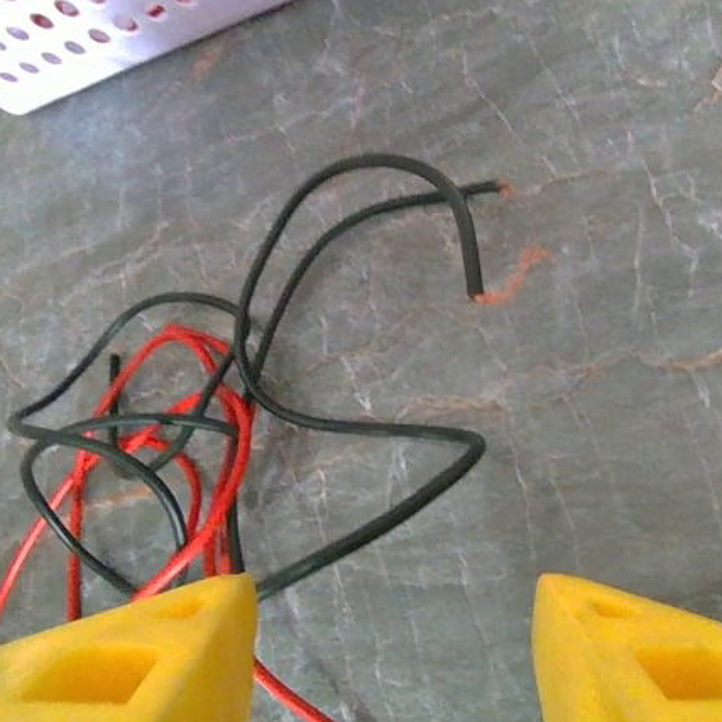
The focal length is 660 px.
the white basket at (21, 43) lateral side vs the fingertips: left
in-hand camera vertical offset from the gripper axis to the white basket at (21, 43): up 7.1 centimeters
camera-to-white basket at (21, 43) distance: 26.4 centimeters
